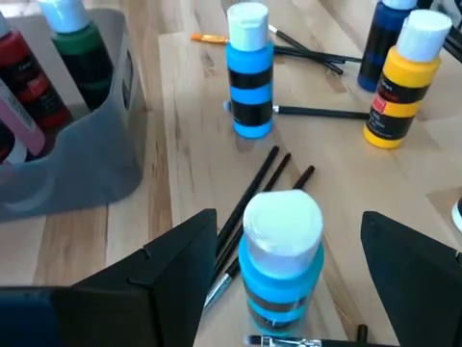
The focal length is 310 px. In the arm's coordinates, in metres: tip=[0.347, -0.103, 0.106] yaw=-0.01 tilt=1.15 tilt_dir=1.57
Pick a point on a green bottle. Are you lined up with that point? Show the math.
Green bottle: at (76, 37)
Spot straight below the gripper: (292, 230)
Error right in the picture ≈ -0.145 m
Error up in the picture ≈ 0.163 m
Picture right, in the arm's axes = (cos(yaw), sin(yaw)) = (cos(-0.01), sin(-0.01)) = (1.000, -0.010)
Picture up, in the arm's axes = (-sin(yaw), cos(yaw)) = (0.010, 1.000)
Move = error right × picture right + error up × picture up = -0.145 × (1.000, -0.010) + 0.163 × (0.010, 1.000) = (-0.143, 0.164) m
Goal = tip + move = (0.347, -0.103) + (-0.143, 0.164) = (0.204, 0.061) m
Length of the move = √((-0.143)² + 0.164²) = 0.218 m
Lined up (within 0.02 m)? 0.218 ≥ 0.02, so no
